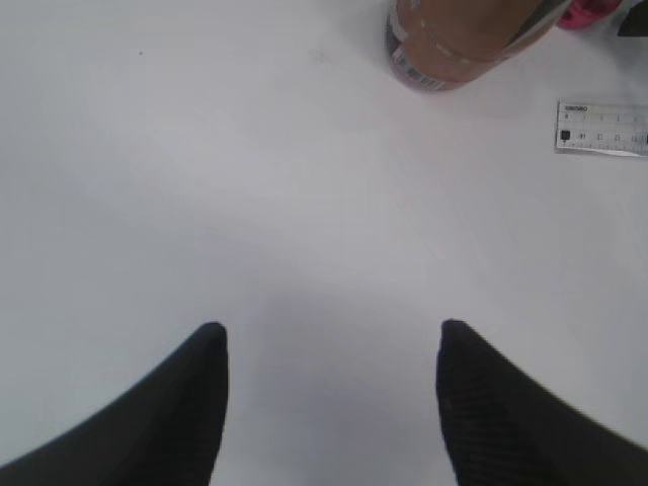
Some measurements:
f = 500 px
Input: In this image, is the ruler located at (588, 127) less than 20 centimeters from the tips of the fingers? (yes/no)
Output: no
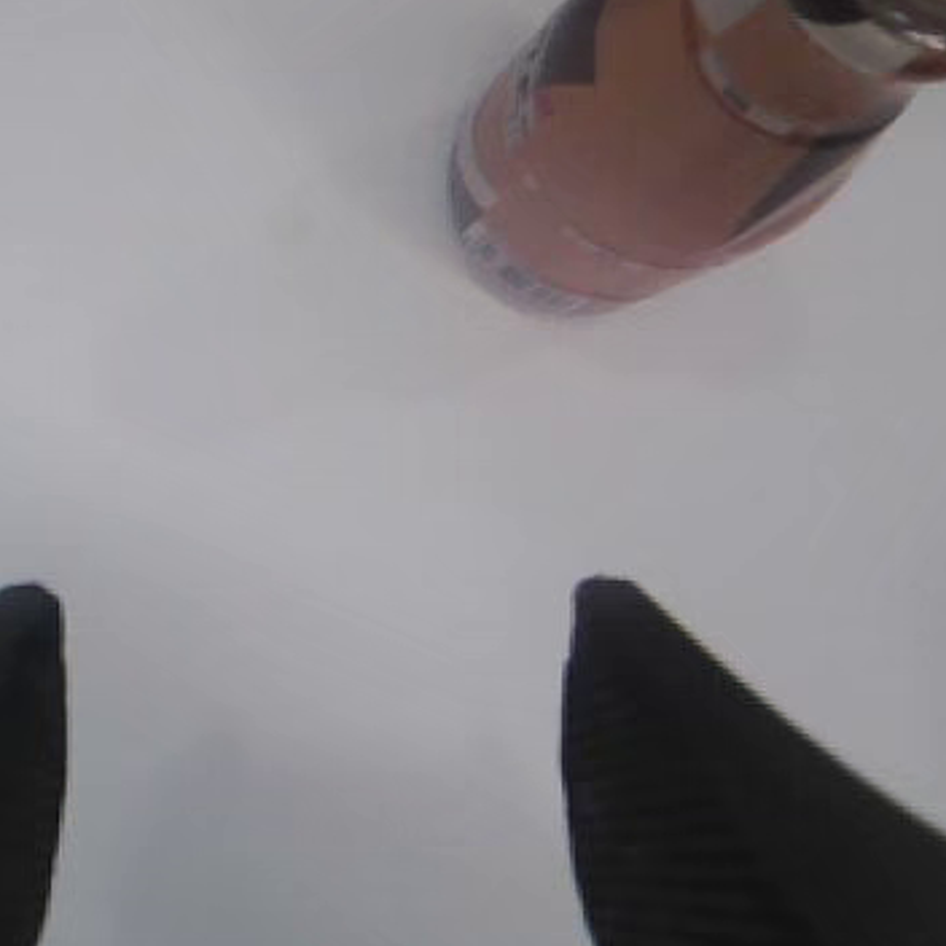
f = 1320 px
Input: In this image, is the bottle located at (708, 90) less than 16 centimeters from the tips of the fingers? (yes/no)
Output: yes
